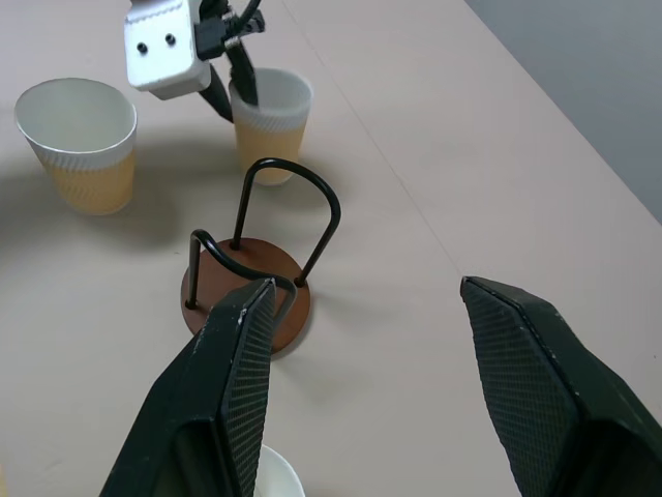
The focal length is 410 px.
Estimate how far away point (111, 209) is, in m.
0.34
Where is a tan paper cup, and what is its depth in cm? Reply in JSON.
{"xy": [77, 123], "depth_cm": 31.5}
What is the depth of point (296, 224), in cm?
38.8
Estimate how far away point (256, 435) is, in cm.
7.6
